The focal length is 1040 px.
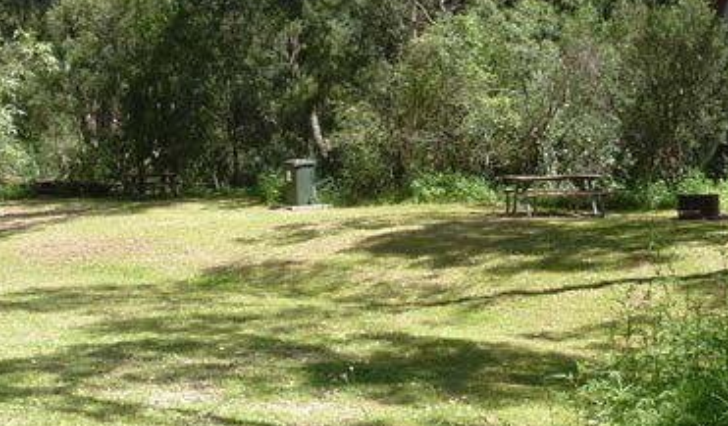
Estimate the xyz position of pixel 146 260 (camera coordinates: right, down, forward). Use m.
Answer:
(-3.65, 0.79, 17.43)

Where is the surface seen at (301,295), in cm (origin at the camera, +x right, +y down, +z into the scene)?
(-87, 114, 1438)

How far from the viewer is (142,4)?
1188 inches

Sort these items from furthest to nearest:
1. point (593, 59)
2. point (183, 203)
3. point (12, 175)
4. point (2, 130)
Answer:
point (183, 203), point (593, 59), point (12, 175), point (2, 130)

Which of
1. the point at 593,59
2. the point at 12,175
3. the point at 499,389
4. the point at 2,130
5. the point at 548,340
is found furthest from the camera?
the point at 593,59

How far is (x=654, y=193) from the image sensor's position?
19.1 m

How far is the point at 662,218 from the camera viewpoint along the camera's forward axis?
16699mm

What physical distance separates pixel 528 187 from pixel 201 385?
12.4m

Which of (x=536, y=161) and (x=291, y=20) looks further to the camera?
(x=291, y=20)

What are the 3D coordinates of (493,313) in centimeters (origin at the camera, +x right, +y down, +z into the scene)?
(147, 114, 1180)

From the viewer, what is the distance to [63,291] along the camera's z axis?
14.9m

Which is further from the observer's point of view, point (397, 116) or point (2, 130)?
point (397, 116)

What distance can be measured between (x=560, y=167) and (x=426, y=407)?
14.4 meters

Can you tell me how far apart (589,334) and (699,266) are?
8.64 ft

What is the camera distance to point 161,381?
8384 millimetres

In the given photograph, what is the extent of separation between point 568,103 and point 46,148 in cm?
2001

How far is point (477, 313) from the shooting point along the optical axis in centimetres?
1190

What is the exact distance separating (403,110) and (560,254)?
999 cm

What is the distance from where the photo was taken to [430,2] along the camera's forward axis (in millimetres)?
26006

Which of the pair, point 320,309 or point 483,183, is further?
point 483,183

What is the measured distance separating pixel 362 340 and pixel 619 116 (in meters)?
11.7

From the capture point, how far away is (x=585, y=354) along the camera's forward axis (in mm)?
9285

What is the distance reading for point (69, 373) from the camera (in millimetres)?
8719
